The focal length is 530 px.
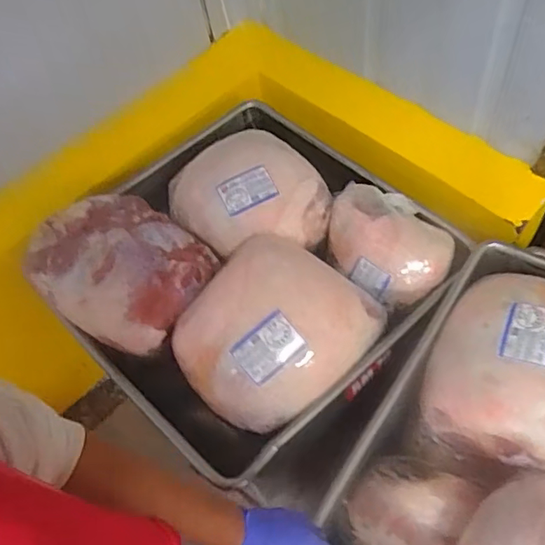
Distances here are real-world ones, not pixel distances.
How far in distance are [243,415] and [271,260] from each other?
0.258 metres

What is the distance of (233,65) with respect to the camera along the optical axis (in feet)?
4.263

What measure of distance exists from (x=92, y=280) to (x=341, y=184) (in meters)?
0.515

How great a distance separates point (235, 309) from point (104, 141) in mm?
520

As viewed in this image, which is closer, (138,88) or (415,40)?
(138,88)

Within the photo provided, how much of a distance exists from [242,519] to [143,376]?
52.5 centimetres

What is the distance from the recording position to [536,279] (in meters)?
0.884

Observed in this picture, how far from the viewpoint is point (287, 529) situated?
63.2cm

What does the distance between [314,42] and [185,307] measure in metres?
1.138

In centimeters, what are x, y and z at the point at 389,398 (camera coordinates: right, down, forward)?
(19.1, 20.6, 84.8)

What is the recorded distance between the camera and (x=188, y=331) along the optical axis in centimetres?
88.0

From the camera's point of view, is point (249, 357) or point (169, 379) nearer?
point (249, 357)

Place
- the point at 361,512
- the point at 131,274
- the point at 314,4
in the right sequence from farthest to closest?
the point at 314,4 → the point at 131,274 → the point at 361,512

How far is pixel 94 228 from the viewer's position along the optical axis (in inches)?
38.80

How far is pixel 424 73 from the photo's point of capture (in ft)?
5.383

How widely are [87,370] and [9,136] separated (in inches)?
19.00

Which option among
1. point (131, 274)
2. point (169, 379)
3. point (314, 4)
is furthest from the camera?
point (314, 4)

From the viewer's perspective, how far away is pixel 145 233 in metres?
0.987

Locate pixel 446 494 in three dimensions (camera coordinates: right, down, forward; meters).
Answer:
(0.268, 0.344, 0.782)

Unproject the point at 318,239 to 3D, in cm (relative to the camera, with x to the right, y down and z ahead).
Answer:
(9.3, -6.5, 107.0)

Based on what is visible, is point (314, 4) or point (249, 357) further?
point (314, 4)

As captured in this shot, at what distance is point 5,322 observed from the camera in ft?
3.589

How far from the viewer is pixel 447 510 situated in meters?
0.768
